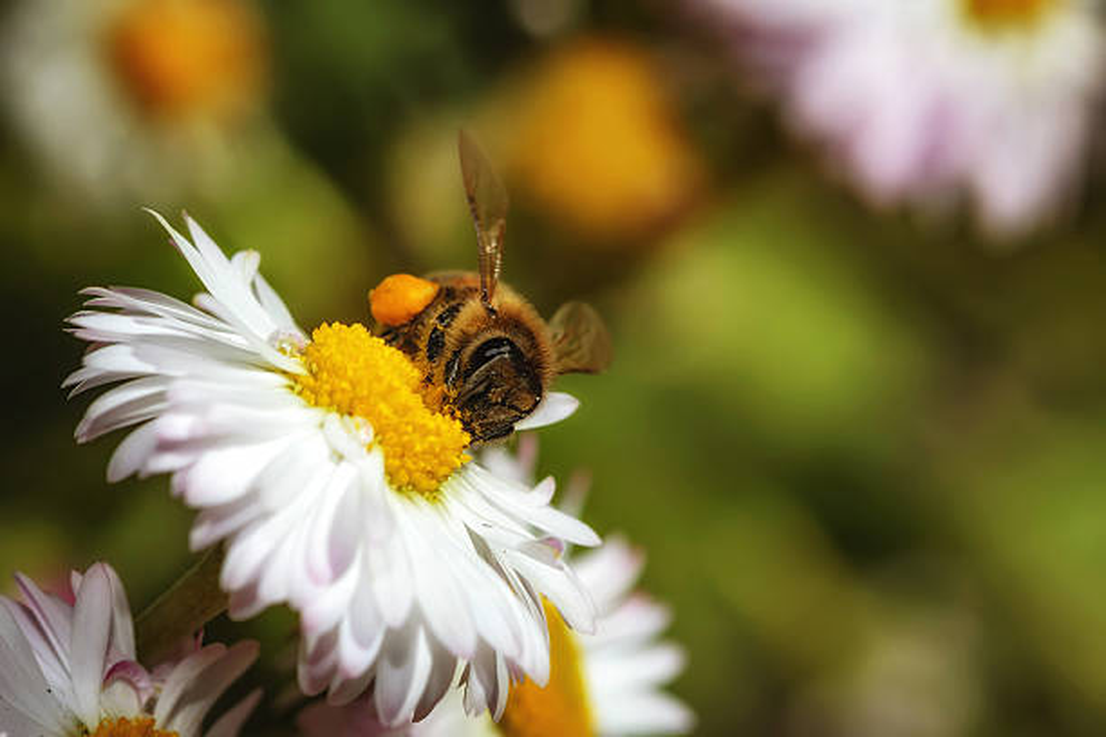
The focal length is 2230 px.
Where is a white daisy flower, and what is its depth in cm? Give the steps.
Position in the image: (331, 488)
Edge pixels: (89, 289), (548, 672)
Size in the image = √((548 - 89)² + (672 - 289)²) = 598 px
Actual size ≈ 1.9 cm
Depth = focal length · actual size / size in the image = 2230 · 1.9 / 598 = 7.1 cm
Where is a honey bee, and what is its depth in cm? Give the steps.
Position in the image: (485, 324)
Edge pixels: (459, 136), (514, 429)
Size in the image = √((514 - 459)² + (429 - 136)²) = 298 px
Actual size ≈ 1.1 cm
Depth = focal length · actual size / size in the image = 2230 · 1.1 / 298 = 8.2 cm
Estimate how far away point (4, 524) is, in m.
0.128
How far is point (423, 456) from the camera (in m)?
0.076
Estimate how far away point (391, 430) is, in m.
0.076
